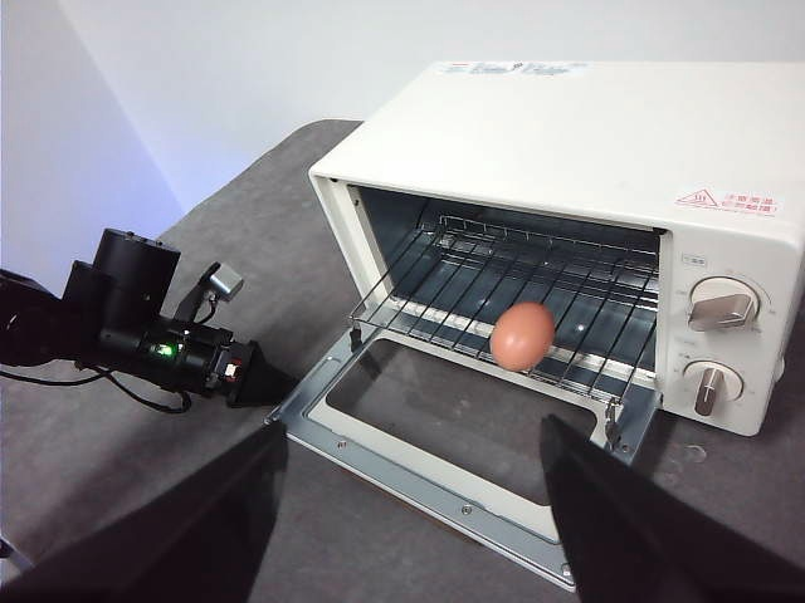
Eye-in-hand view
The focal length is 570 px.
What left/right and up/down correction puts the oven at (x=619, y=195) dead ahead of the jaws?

Right by 0.12 m; up by 0.01 m

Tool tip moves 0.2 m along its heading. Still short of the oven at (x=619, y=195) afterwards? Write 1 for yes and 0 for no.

1

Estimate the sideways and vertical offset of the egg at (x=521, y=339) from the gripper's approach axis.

Right by 0.08 m; down by 0.11 m

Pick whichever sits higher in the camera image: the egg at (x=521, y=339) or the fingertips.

The egg at (x=521, y=339)

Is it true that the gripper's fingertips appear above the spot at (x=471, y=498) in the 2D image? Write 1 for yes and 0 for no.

1

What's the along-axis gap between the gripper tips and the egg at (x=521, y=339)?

0.28 m

